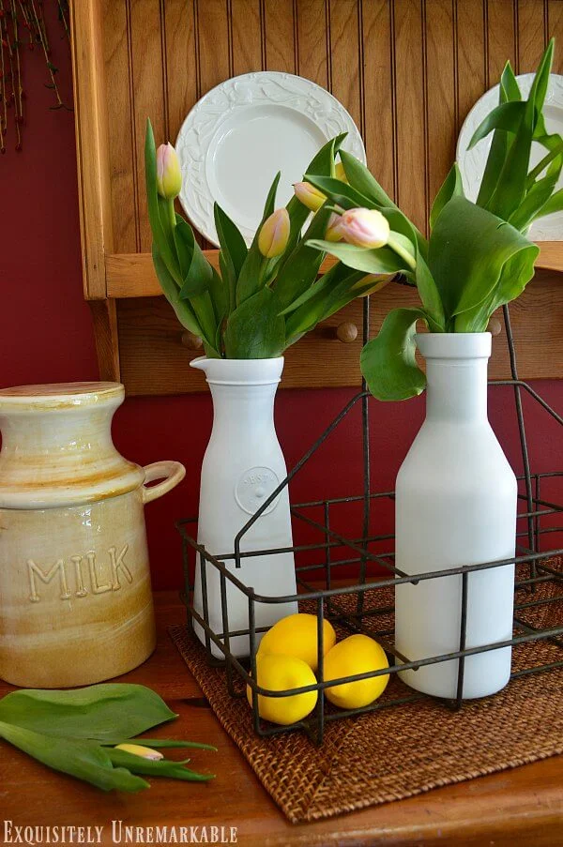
### Can you tell whether the tulip bud near [168, 172] is broader than 4.8 cm? Return a boolean.
false

### How far are the broad green leaf near [522, 147] and the white decorative plate near [254, 144] from each other?
around 34.4 cm

### How wide is the ceramic milk jug near [454, 526] from the gripper's point of view?
around 9.1 cm

### Estimate depth: the white decorative plate near [254, 144].
around 112.1 cm

### From this photo, how wide is the white decorative plate near [254, 144]?
around 18.5 cm

### What is the maximum extent of the ceramic milk jug near [454, 526]?
around 28.5 cm

